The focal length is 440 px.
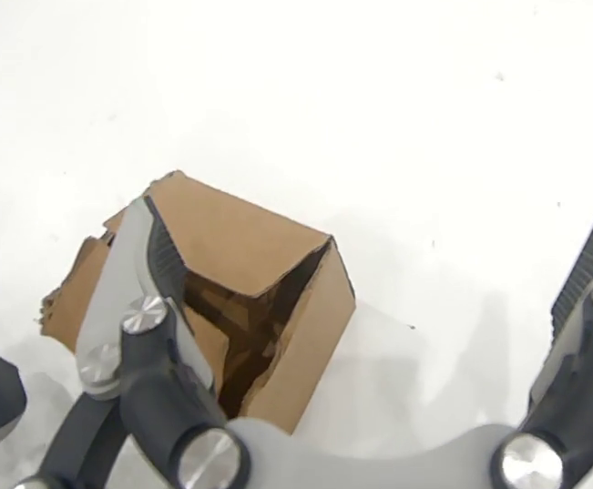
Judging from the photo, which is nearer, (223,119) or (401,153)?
(401,153)

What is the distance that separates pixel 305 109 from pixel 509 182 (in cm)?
14.3

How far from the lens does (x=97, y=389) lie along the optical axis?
0.09 metres

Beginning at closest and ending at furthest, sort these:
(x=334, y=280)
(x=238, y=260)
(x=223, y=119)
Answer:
1. (x=238, y=260)
2. (x=334, y=280)
3. (x=223, y=119)

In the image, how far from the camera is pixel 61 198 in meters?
0.30

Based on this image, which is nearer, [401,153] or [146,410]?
[146,410]

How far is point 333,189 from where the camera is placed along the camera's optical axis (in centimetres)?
26.6

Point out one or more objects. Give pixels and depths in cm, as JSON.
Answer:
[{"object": "tabletop", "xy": [405, 11], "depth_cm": 32.6}]

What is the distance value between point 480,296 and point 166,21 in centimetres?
33.5

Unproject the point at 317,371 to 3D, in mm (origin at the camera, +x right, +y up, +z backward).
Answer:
(13, -57, -213)

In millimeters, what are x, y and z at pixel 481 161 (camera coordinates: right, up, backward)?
(117, 51, -255)

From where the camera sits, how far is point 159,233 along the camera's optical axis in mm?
111

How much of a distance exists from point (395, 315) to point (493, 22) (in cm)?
24.6

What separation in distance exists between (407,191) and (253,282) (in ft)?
0.47

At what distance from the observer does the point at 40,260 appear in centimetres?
28.3

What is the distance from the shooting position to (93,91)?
342mm

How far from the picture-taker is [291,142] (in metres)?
0.29

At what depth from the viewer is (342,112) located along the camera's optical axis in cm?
29.1
